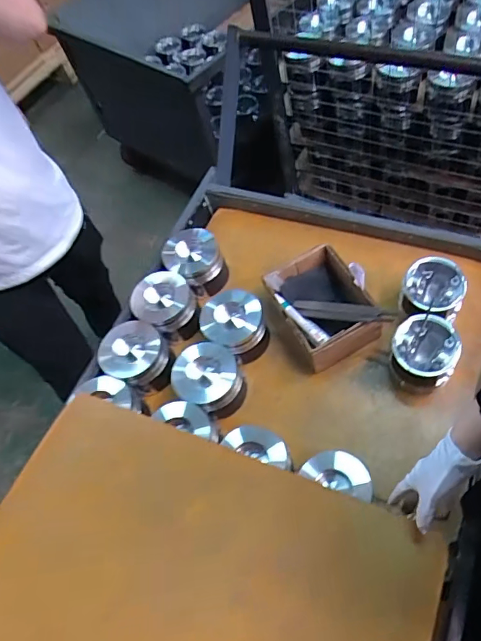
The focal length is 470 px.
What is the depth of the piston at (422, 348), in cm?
83.4
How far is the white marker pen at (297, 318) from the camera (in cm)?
93.1
